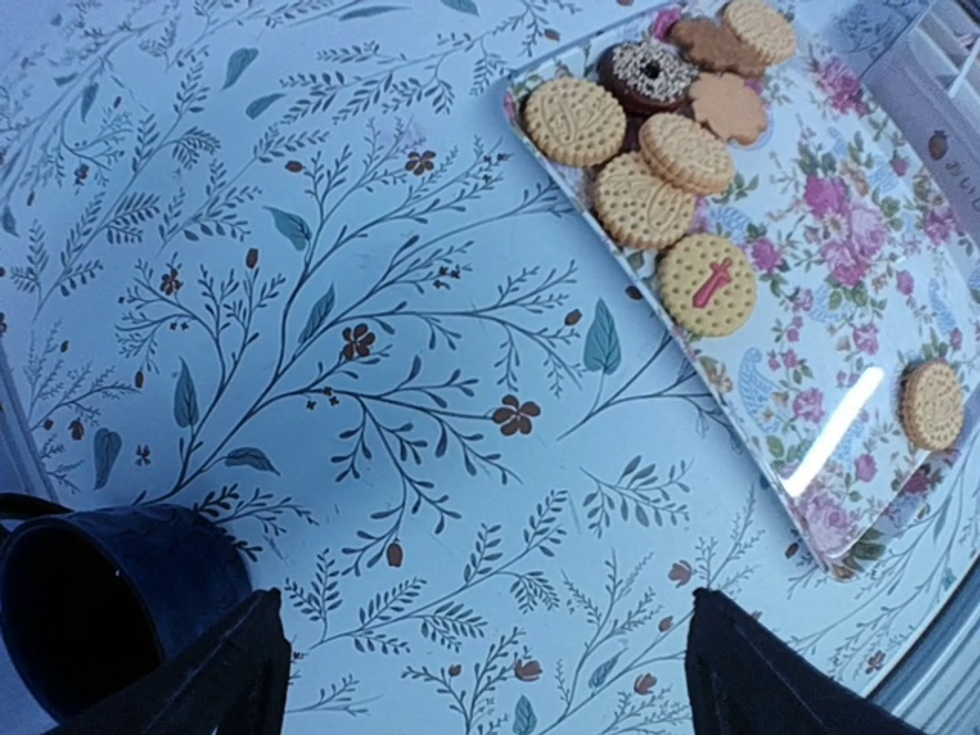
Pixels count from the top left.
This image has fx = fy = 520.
Answer with one object name: which is closer to the gripper's fingertips, the dark blue cup or the floral tray near (838, 215)?
=> the dark blue cup
Moving the brown cookie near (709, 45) horizontally to reach the dark blue cup: right or left?
=> left
From what you can see on screen, is the dark blue cup up or down from the brown cookie?
=> down
Does moving the gripper forward 50 cm result in the fingertips passing the brown cookie? (Y/N)
=> Y
